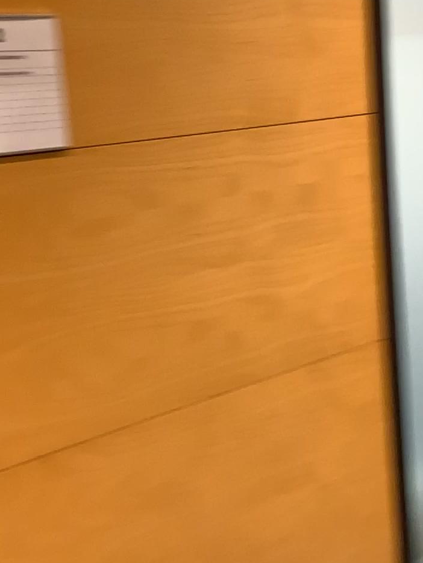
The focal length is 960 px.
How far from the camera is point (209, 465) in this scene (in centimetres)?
189

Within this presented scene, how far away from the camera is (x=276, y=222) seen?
6.43ft

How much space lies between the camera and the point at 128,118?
5.50 ft

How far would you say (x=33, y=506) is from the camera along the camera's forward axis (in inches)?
63.3

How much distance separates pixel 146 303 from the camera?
1742 mm

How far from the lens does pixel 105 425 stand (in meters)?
1.70

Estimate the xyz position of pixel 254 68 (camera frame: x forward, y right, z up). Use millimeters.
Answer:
(1878, 84, 418)

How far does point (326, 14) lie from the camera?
2007mm

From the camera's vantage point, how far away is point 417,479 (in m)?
2.43

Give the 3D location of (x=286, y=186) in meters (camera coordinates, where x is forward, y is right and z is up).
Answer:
(1.97, 0.15, 0.20)

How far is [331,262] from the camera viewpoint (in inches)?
82.3

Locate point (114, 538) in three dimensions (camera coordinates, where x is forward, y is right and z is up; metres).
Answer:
(1.74, -0.18, -0.46)
